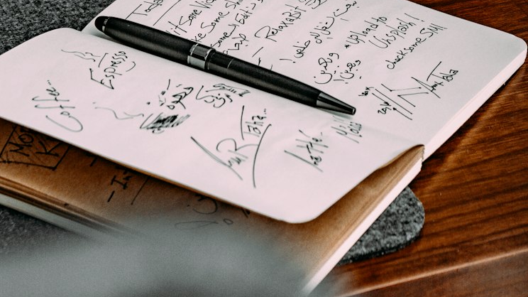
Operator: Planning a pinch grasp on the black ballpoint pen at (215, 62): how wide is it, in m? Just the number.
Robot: 0.011
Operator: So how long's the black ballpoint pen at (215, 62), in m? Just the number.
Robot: 0.127
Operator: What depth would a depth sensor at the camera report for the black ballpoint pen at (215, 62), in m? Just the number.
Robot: 0.715
